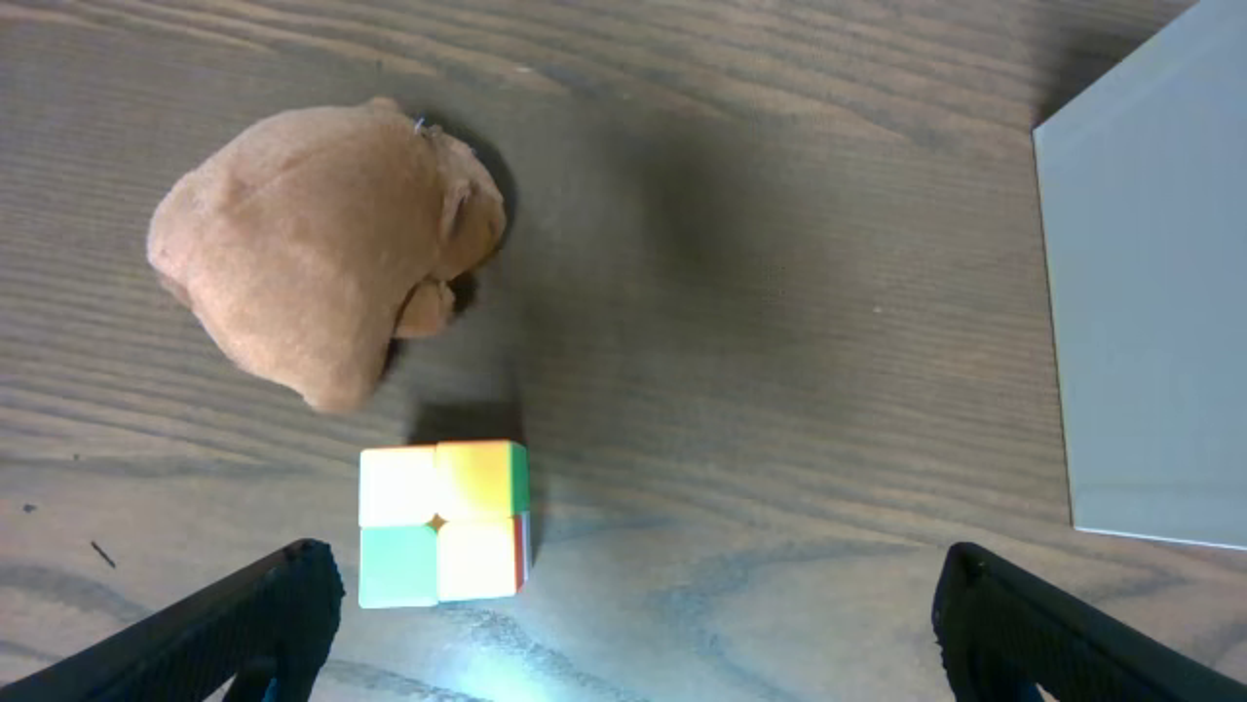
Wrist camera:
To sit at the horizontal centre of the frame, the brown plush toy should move right.
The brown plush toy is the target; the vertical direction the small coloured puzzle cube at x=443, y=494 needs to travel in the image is up.
